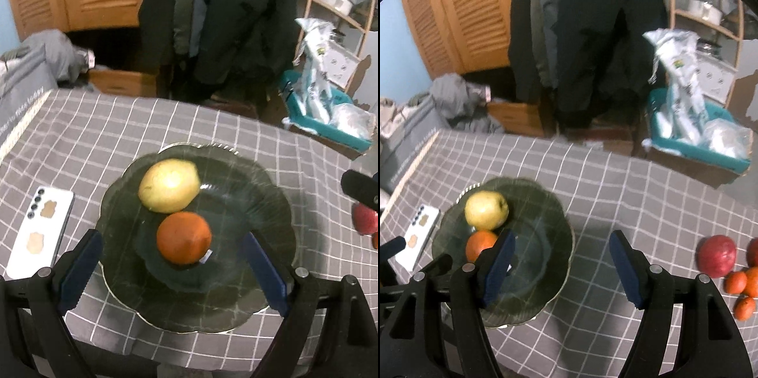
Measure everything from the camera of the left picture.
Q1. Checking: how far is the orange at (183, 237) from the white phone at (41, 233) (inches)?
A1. Measured in 3D, the distance from the orange at (183, 237) to the white phone at (41, 233) is 7.9 inches.

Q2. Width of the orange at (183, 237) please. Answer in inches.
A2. The physical width of the orange at (183, 237) comes out to 2.5 inches.

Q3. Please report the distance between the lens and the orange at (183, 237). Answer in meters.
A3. In this image, the depth of the orange at (183, 237) is roughly 0.205 meters.

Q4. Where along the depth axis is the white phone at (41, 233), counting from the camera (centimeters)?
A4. The distance from the camera to the white phone at (41, 233) is 22.8 centimeters.

